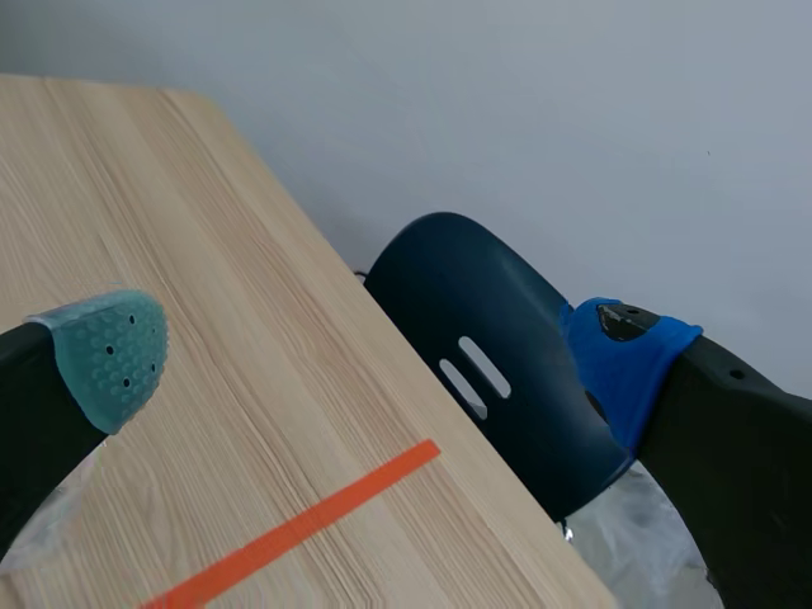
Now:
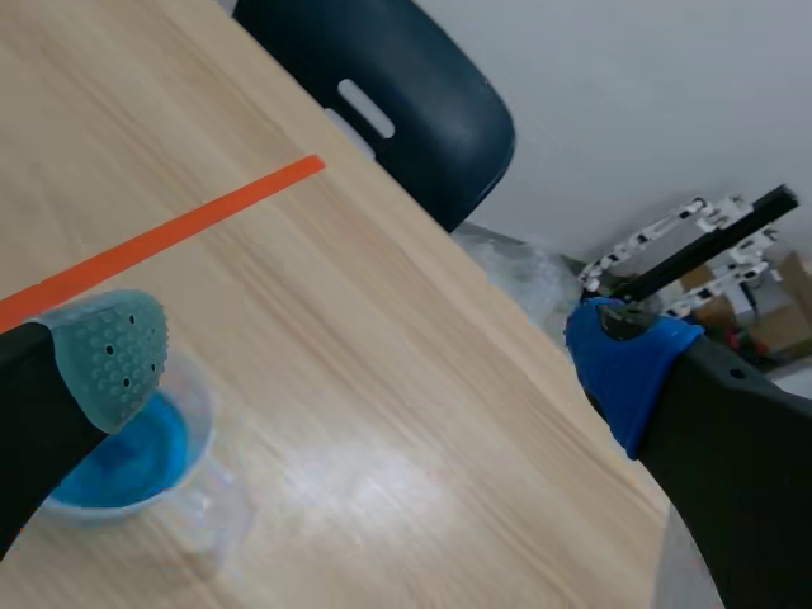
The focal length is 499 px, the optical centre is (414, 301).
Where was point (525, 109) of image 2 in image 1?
hidden
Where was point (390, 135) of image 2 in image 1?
[506, 395]
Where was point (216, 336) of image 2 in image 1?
out of view
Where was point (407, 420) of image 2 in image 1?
out of view
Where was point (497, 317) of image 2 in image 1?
out of view
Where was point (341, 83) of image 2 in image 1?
[461, 339]
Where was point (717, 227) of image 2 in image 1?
out of view
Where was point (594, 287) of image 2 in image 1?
hidden
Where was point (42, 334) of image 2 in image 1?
on the gripper
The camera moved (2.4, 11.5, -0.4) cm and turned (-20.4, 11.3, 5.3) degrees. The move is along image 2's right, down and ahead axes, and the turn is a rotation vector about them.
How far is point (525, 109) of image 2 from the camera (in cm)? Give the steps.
In image 1: hidden, so can't triangulate
Depth: about 131.2 cm
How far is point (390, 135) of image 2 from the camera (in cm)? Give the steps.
In image 1: (506, 395)
Lens distortion: small
With the camera's turn undone = (506, 395) rotated by (20.4, -11.3, -5.3) degrees = (406, 211)
Shift in y = 211 - 135 = 76 px
Pixels from centre = 211 - 301 = -90 px
Depth = (focal length * move down - pixels from centre * move ahead) / shift = (499 * 11.5 - (-90) * (-0.4)) / 76 = (5738.5 - 36) / 76 = 5702.5 / 76 = 75.0 cm
